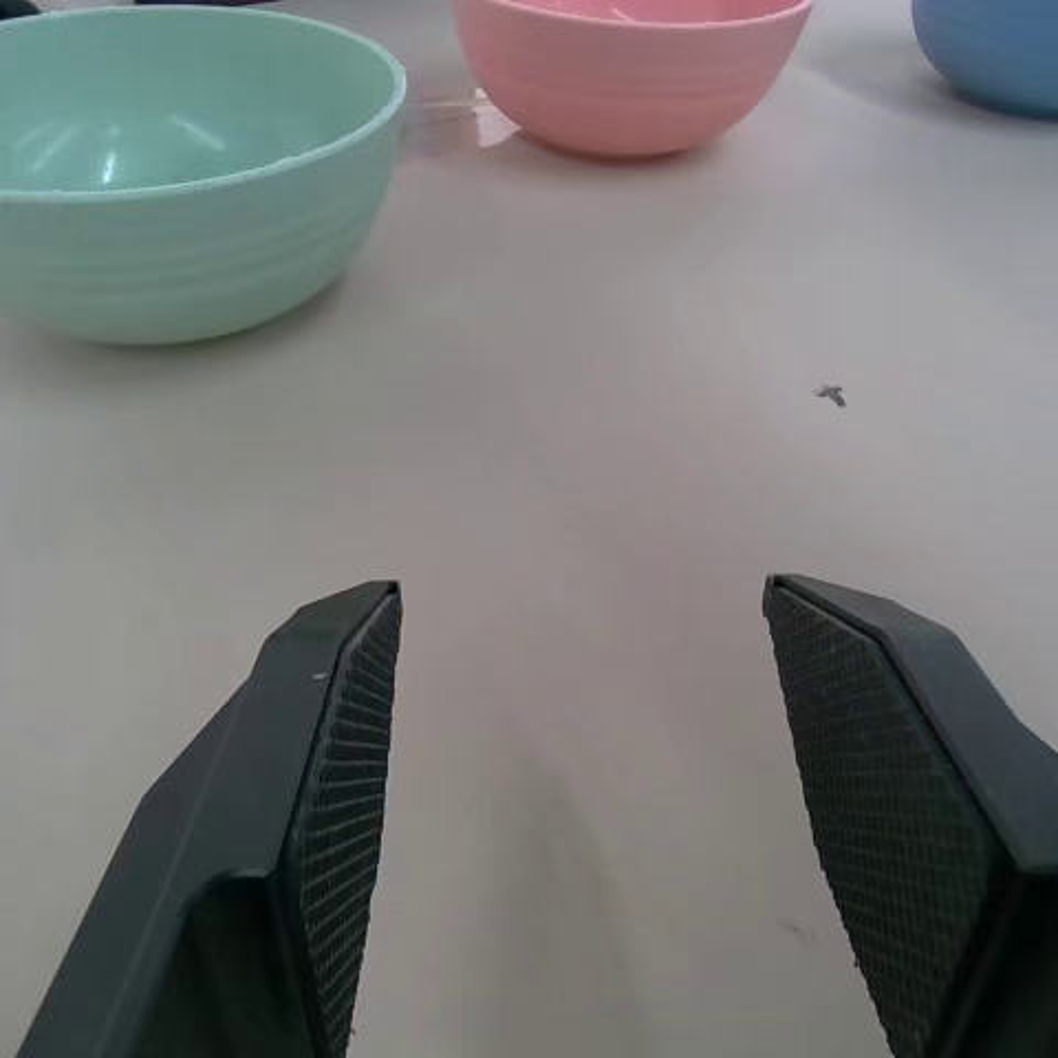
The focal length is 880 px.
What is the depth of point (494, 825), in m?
0.132
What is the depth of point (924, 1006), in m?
0.067
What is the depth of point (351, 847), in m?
0.073
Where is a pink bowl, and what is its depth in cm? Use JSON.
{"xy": [622, 78], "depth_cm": 29.3}
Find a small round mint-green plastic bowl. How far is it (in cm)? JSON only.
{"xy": [142, 210], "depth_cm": 18.9}
